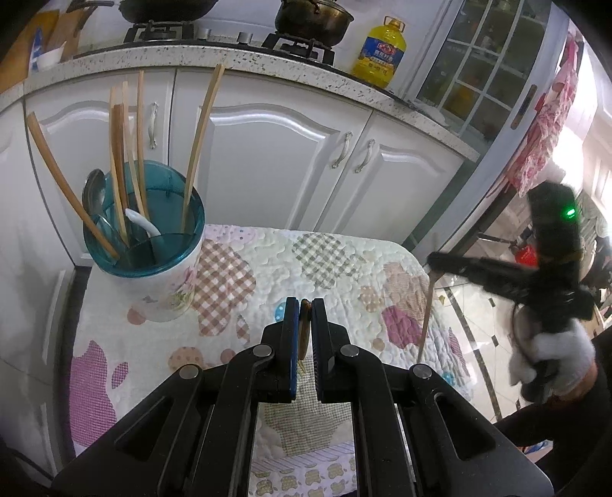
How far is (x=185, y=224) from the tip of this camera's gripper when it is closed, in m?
0.16

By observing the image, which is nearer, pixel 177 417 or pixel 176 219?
pixel 177 417

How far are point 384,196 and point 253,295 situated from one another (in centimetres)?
58.6

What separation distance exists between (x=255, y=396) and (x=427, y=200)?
90.2 centimetres

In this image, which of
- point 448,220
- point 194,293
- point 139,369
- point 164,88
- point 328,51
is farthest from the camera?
point 448,220

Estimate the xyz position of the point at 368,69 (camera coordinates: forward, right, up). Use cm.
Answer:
(72.6, 26.8, 73.8)

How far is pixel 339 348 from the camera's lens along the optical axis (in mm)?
84

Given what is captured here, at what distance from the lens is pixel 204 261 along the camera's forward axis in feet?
1.01

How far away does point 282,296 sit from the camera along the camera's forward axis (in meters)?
0.32

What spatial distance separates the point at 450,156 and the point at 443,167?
0.160 feet

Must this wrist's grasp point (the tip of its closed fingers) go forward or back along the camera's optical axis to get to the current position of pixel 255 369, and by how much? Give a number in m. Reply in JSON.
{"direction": "back", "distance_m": 0.059}

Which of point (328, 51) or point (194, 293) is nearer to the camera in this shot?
point (194, 293)

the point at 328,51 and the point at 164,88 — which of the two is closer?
the point at 164,88

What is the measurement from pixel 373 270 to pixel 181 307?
31.5cm

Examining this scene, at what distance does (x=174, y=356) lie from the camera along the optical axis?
0.21 m

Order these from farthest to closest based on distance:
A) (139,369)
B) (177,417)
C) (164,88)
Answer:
1. (164,88)
2. (139,369)
3. (177,417)

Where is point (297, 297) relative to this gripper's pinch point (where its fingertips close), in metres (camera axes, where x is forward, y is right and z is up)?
(0.191, -0.007, -0.030)

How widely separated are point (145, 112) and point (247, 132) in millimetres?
237

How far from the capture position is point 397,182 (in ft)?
2.25

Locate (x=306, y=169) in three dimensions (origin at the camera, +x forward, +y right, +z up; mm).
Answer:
(581, 11, 206)

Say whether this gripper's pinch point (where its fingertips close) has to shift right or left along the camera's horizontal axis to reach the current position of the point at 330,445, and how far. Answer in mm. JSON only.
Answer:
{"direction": "right", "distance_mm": 31}

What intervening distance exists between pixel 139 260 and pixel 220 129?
0.37 metres

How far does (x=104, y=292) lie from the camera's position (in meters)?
0.22

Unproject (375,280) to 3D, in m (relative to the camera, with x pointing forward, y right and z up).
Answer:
(0.393, 0.126, -0.053)

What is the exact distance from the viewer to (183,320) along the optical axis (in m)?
0.24

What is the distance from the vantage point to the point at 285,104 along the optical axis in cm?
43.2

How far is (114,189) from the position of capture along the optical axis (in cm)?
17.3
